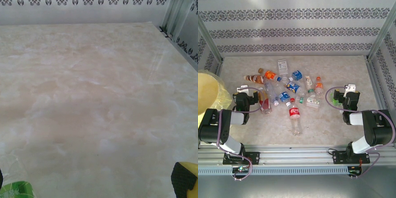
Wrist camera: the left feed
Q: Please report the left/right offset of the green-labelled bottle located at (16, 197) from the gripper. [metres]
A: 0.044 to the left
